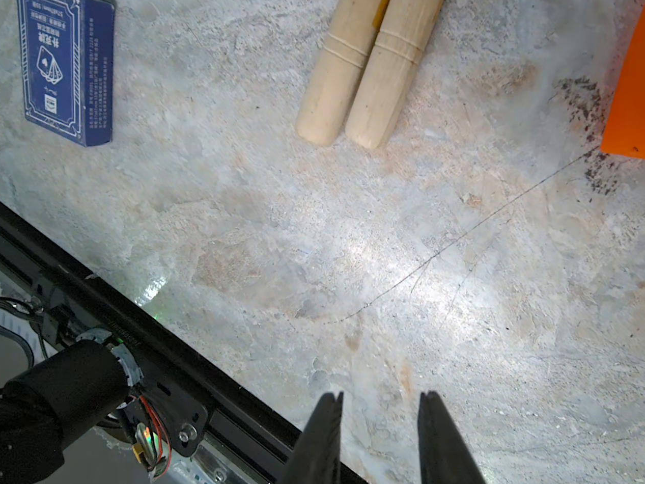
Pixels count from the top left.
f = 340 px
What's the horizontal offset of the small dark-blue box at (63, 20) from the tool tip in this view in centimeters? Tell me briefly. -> Estimate: 19.9cm to the left.
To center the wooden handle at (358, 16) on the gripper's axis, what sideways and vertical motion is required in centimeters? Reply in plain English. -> Needs 0.8cm to the left and 9.4cm up to point at the wooden handle at (358, 16).
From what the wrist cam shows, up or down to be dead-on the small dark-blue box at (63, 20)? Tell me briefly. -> Up in the wrist-cam view.
